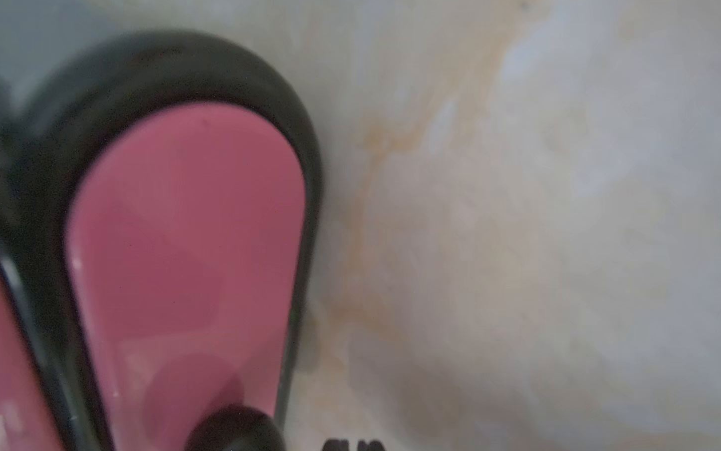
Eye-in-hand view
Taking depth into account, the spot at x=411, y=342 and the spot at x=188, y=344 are 5 cm apart.
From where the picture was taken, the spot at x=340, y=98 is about 8 cm away.
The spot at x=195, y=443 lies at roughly 8 cm from the camera.
